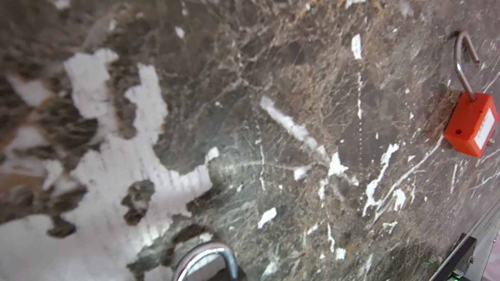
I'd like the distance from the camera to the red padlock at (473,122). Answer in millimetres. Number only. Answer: 216
